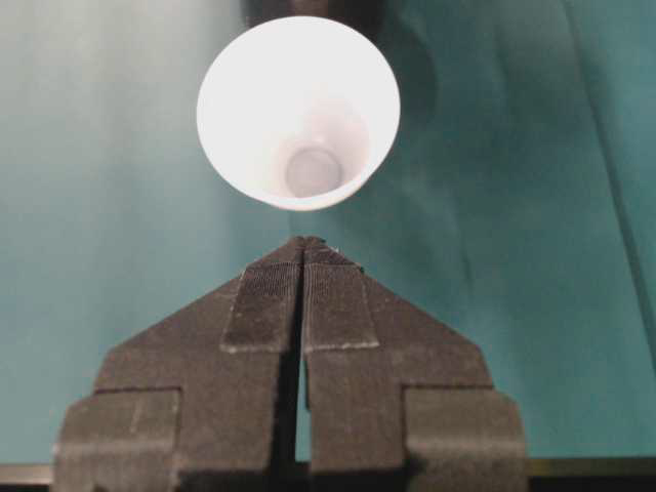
The spot at pixel (552, 454) and the spot at pixel (397, 42) differ in depth, and the closer of them is the spot at pixel (552, 454).
Between the spot at pixel (349, 66) and the spot at pixel (583, 165), the one closer to the camera is the spot at pixel (349, 66).
From the viewpoint of this photo, the spot at pixel (231, 84) is 11 in away.
